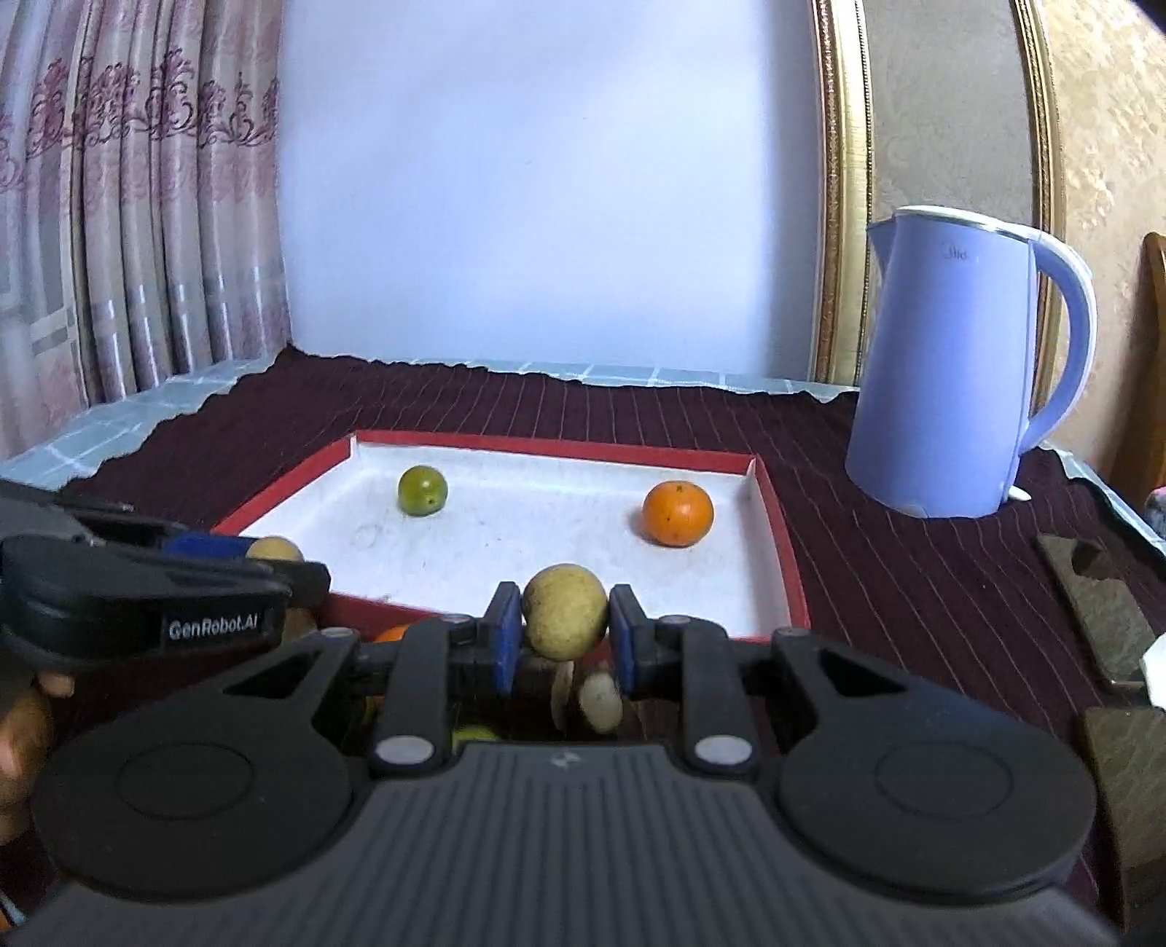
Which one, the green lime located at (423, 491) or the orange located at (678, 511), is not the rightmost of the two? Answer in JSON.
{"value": "the green lime"}
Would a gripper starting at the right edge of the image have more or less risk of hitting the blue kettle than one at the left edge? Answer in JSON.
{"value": "more"}
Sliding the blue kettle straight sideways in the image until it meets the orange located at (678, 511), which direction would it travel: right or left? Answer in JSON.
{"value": "left"}
